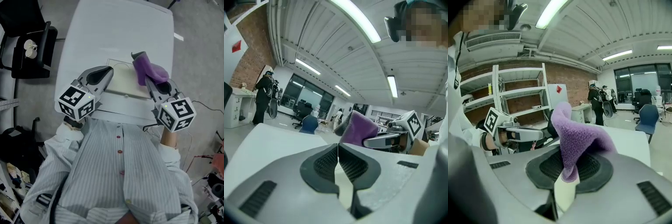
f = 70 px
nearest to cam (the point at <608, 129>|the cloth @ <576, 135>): cloth @ <576, 135>
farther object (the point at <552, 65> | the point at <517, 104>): point at <552, 65>
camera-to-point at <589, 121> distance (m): 2.63
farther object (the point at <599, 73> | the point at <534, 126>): point at <599, 73>
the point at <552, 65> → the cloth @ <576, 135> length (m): 2.79
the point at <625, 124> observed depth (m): 1.66
